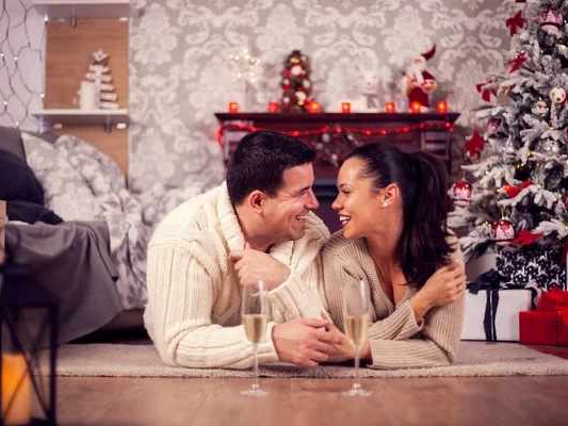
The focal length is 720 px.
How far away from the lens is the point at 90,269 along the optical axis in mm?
3099

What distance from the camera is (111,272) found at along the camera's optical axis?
10.5 ft

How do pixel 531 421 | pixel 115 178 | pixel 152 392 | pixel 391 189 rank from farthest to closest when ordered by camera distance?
pixel 115 178
pixel 391 189
pixel 152 392
pixel 531 421

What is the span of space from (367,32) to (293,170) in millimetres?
3097

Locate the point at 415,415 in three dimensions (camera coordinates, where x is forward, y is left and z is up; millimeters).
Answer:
(1452, -266, -412)

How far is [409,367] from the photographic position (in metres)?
2.05

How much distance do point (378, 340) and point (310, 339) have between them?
12.0 inches

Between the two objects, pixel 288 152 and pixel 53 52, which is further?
pixel 53 52

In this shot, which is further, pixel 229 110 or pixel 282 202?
pixel 229 110

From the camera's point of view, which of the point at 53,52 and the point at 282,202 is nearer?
the point at 282,202

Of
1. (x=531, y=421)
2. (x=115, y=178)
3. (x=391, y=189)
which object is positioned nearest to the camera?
(x=531, y=421)

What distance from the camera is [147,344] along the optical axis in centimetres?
313

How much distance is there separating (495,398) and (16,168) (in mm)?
2662

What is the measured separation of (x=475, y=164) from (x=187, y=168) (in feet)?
6.46

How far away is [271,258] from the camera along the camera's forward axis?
200 cm

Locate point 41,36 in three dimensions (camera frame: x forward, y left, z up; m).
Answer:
(4.95, 1.67, 1.21)

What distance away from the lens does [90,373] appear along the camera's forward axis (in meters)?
2.09

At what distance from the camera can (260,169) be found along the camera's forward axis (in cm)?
208

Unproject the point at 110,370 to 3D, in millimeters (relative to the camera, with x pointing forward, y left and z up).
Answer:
(2096, 505, -457)

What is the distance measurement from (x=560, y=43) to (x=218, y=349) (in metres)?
2.75

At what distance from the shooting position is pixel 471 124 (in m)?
4.85

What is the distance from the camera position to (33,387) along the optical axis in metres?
1.07

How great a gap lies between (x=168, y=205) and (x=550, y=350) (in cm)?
232
